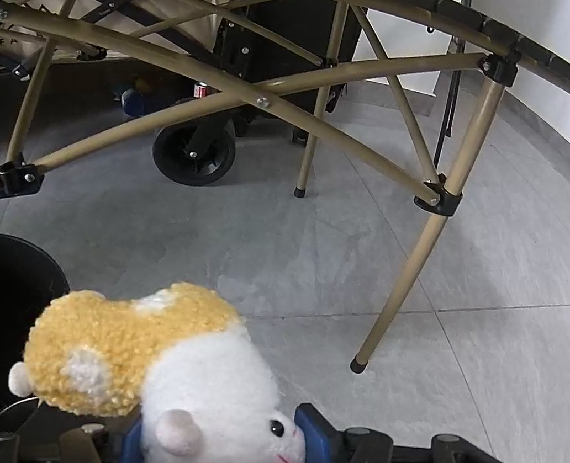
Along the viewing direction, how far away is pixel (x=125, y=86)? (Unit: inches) I'd estimate 43.5 in.
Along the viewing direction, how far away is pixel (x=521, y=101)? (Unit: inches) I'd estimate 84.6 in.
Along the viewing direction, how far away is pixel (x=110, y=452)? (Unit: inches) I'd estimate 3.1 in.
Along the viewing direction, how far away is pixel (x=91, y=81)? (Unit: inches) I'd estimate 45.8 in.
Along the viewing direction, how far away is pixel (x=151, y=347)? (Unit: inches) I'd estimate 5.4 in.
